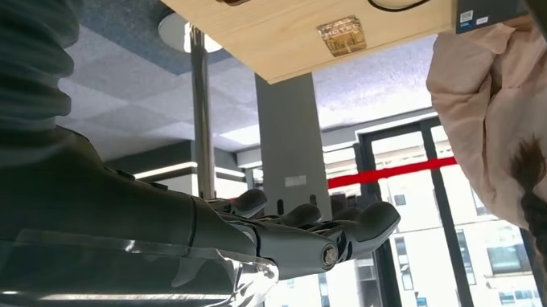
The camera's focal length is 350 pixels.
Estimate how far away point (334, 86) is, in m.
2.500
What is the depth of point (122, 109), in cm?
241.6
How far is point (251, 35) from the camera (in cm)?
48.1
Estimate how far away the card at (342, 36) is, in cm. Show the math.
Actual size: about 5.8 cm
Endpoints: (324, 43), (363, 30)
Size in pixels = sqrt((363 - 324)^2 + (43 - 30)^2) = 41 px
Depth = focal length * actual size / size in pixels = 350 * 5.8 / 41 = 49.5 cm
